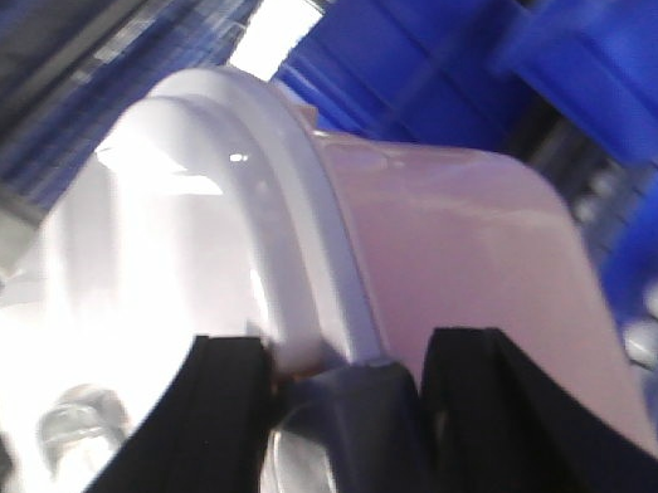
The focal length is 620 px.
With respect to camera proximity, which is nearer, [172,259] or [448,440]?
[448,440]

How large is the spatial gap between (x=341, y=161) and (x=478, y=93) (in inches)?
25.93

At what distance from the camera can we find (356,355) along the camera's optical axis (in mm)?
116

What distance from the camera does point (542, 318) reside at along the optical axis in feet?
0.576

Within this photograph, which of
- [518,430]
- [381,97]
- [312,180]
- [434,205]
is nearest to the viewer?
[518,430]

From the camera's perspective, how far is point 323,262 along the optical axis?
122 millimetres

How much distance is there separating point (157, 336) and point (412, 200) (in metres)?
0.074

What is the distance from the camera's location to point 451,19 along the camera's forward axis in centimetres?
77.9

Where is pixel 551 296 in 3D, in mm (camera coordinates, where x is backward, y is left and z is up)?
(-181, -64, -14)

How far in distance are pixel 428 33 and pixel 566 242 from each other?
0.631 meters

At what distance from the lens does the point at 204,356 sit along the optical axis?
10.6cm

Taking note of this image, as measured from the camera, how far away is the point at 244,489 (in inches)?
3.17

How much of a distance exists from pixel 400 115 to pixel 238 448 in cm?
68.0

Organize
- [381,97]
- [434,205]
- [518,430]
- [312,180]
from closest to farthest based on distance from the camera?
[518,430] < [312,180] < [434,205] < [381,97]

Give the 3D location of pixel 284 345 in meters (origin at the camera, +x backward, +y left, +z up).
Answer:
(-0.116, 0.008, -0.018)

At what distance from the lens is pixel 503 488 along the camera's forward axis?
3.05 inches

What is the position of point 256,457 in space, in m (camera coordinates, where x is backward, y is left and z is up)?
(-0.094, 0.011, -0.031)

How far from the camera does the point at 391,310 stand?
0.422 feet

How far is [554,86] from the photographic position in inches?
20.90

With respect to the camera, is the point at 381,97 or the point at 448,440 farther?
the point at 381,97

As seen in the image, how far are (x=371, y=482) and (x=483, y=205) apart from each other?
0.331 ft

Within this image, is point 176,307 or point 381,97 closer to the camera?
point 176,307

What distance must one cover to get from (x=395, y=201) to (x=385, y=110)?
23.74 inches
